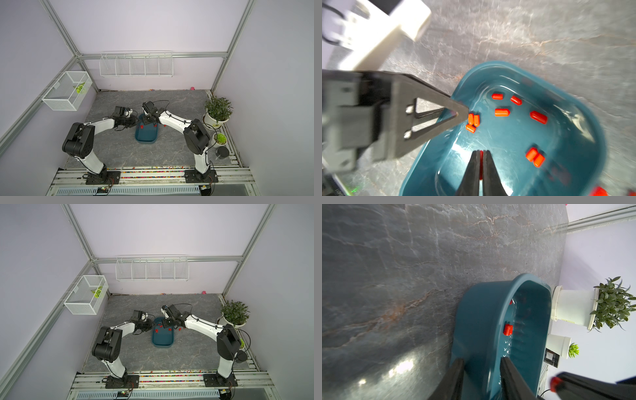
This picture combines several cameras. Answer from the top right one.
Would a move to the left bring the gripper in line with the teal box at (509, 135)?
No.

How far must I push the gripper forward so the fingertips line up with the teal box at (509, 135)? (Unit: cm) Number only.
7.2

